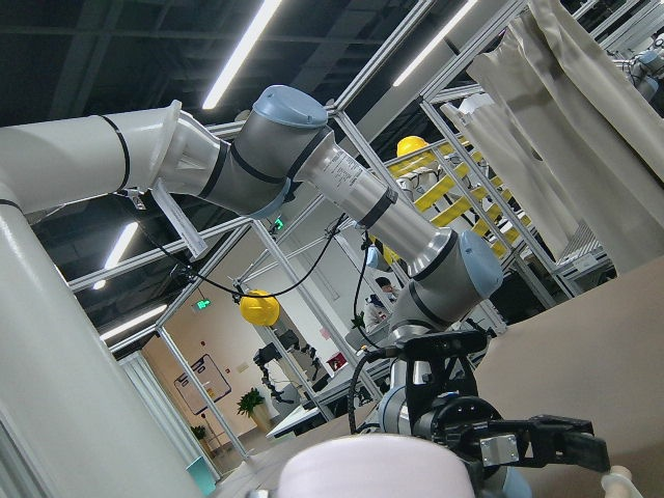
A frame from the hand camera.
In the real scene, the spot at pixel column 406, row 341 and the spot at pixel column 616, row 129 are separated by 1.47 metres, point to point.
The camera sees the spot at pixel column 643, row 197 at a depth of 1.62 metres.
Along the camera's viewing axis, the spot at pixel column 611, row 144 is 1.64 metres out.
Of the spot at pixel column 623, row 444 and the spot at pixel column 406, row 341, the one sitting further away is the spot at pixel column 623, row 444.
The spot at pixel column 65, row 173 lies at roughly 0.66 metres from the camera.
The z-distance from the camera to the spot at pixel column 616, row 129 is 1.60 metres.
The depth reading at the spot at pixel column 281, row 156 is 0.81 metres.
